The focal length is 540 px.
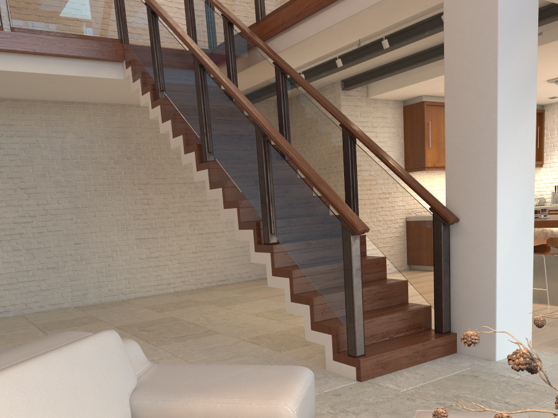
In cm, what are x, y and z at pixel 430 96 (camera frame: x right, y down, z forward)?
(243, -175, 907)

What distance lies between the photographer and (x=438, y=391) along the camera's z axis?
3.22 metres

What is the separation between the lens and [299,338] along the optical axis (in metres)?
4.87

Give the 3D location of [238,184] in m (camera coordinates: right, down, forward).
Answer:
(-0.36, -0.20, 4.86)

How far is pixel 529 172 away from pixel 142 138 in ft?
19.6

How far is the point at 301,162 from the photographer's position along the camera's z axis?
4027 mm

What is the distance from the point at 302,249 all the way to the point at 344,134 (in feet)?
4.38

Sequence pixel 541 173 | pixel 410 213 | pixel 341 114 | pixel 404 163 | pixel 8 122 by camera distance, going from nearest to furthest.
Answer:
pixel 410 213
pixel 341 114
pixel 8 122
pixel 404 163
pixel 541 173

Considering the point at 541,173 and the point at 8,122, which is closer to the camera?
the point at 8,122

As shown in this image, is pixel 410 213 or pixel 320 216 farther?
pixel 410 213

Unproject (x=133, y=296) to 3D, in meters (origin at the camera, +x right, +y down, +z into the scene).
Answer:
(-2.25, 1.34, 8.24)

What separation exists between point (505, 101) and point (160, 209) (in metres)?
5.87

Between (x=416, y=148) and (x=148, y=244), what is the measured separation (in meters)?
4.58

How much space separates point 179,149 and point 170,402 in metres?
7.03

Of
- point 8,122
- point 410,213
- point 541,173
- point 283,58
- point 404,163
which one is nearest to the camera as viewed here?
point 410,213

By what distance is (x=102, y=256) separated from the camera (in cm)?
803

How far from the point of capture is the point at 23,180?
7533 mm

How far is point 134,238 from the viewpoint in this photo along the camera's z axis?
8310 mm

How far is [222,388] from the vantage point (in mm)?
2101

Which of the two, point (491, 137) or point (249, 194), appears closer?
point (491, 137)

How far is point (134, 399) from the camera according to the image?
2.11 metres

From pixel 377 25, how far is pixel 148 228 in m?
4.59

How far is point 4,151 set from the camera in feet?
24.4
